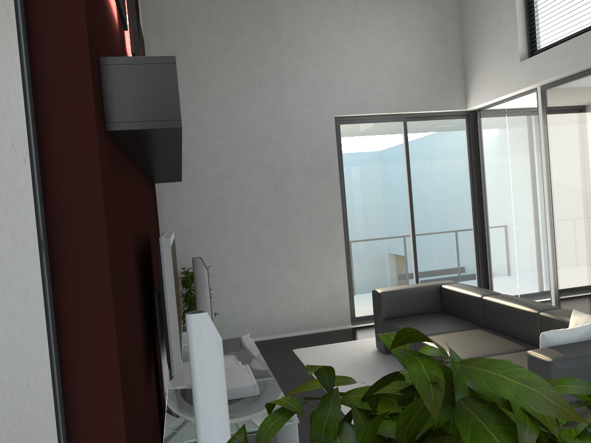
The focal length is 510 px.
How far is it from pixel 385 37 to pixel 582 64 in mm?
2483

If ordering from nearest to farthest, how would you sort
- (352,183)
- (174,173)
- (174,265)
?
(174,265) < (174,173) < (352,183)

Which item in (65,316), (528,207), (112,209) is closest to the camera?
(65,316)

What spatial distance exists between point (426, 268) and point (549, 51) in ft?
9.86

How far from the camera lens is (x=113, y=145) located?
7.54ft

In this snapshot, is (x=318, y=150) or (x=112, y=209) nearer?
(x=112, y=209)

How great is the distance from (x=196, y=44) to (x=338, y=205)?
102 inches

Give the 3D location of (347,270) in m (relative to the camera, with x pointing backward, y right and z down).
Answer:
(-6.62, 0.67, 0.63)

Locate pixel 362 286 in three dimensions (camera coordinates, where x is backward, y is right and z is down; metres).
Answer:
(-6.66, 0.87, 0.85)

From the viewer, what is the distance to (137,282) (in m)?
2.83

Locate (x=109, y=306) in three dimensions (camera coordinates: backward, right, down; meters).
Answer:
(-1.86, -0.67, 0.31)

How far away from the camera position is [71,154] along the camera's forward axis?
1.83 m

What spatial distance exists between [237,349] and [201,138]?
9.09ft

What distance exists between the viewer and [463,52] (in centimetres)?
681

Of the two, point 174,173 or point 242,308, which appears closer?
point 174,173

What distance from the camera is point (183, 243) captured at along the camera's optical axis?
6.07 m

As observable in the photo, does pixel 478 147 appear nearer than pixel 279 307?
No

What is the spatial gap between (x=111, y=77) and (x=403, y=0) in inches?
217

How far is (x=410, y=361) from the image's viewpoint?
1.20 feet

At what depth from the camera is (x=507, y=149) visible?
250 inches

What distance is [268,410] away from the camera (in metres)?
0.51

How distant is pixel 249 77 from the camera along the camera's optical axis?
245 inches

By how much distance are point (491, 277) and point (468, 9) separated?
139 inches
